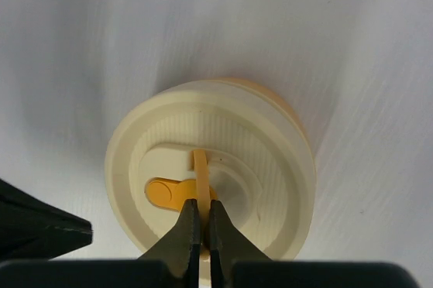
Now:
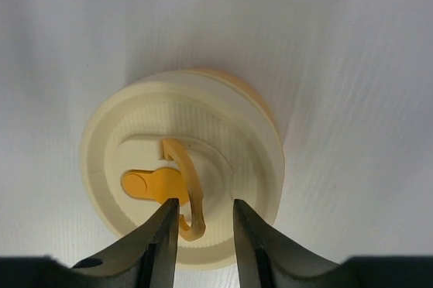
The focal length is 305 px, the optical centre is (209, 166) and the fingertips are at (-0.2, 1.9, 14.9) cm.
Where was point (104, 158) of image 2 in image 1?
[130, 163]
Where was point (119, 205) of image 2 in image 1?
[140, 212]
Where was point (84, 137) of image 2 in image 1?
[111, 140]
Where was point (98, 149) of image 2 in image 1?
[125, 154]
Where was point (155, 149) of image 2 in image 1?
[184, 159]
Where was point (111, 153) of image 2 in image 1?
[137, 159]
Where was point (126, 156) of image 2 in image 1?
[153, 164]
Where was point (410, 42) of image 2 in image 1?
out of view
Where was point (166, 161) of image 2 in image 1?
[195, 172]
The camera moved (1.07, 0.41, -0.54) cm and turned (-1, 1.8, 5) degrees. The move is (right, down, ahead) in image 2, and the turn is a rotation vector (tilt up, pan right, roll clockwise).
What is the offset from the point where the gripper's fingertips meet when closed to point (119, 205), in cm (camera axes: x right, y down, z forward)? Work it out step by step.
Same point in image 1: (140, 212)
Lens distortion: small
Without the rotation = (140, 212) rotated by (1, -1.8, -5) degrees = (134, 213)
Disparity in x = 134 - 119 = 15 px
Pixels from centre = 134 - 209 = -75 px
Depth = (focal length * move right - pixels from centre * move ahead) / disparity = (305 * 1.07 - (-75) * (-0.54)) / 15 = (326.35 - 40.5) / 15 = 285.85 / 15 = 19.1 cm
Right of the camera = (x - centre x) * depth / focal length = (119 - 209) * 19.1 / 305 = -5.6 cm
Down from the camera = (y - centre y) * depth / focal length = (205 - 166) * 19.1 / 305 = 2.4 cm
Offset = (right, down, depth) - fingertips = (-5.6, 2.4, 19.1) - (-0.2, 1.9, 14.9) = (-5.4, 0.5, 4.2) cm
Would closing now pinch that exact spot? no
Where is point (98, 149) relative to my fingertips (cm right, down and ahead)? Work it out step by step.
Same point in image 1: (125, 154)
Lens distortion: small
Without the rotation = (125, 154) rotated by (1, -1.8, -5) degrees = (114, 156)
Disparity in x = 114 - 98 = 16 px
Pixels from centre = 114 - 209 = -95 px
Depth = (focal length * move right - pixels from centre * move ahead) / disparity = (305 * 1.07 - (-95) * (-0.54)) / 16 = (326.35 - 51.3) / 16 = 275.05 / 16 = 17.2 cm
Right of the camera = (x - centre x) * depth / focal length = (98 - 209) * 17.2 / 305 = -6.3 cm
Down from the camera = (y - centre y) * depth / focal length = (149 - 166) * 17.2 / 305 = -1.0 cm
Offset = (right, down, depth) - fingertips = (-6.3, -1.0, 17.2) - (-0.2, 1.9, 14.9) = (-6.1, -2.9, 2.3) cm
Would closing now pinch that exact spot? no
